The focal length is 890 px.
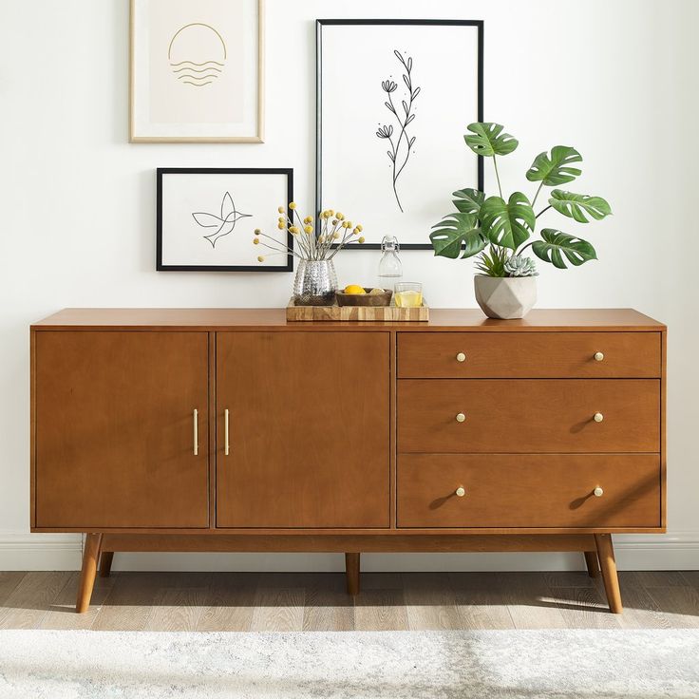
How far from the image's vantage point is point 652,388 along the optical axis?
2.46m

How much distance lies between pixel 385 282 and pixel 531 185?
0.56m

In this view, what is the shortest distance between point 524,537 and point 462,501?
0.78ft

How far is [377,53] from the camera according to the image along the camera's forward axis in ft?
9.07

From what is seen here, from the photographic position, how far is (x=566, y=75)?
2.79 meters

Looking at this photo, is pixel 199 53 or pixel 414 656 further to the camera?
pixel 199 53

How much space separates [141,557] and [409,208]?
1.42 m

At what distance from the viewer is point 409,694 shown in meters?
2.13

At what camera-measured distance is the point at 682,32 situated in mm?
2764

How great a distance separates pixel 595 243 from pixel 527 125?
43cm

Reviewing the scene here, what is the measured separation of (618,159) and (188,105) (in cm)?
136

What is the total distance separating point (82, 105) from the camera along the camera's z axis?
110 inches

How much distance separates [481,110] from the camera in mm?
2773

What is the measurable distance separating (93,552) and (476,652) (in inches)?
43.9

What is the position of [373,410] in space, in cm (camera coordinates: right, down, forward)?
(7, 17, 247)

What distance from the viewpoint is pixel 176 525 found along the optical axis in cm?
251

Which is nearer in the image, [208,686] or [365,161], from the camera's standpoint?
[208,686]

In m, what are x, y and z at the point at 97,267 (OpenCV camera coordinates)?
(-0.80, -0.26, 2.83)

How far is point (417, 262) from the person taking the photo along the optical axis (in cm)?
284

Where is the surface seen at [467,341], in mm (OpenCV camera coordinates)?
(326, -22, 2447)
